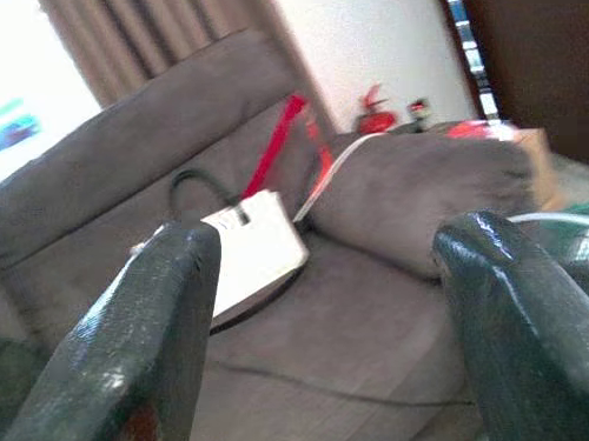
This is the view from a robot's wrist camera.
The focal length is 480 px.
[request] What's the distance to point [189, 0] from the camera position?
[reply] approximately 1.389 metres
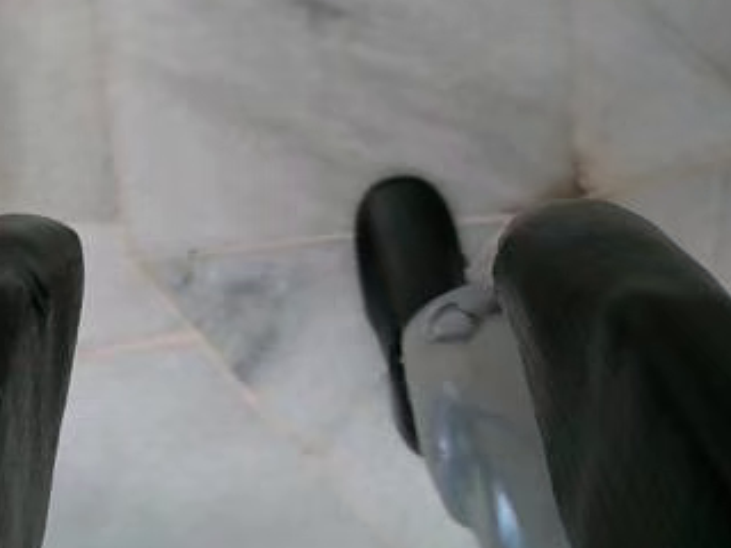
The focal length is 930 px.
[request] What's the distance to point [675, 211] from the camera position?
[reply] approximately 0.647 metres
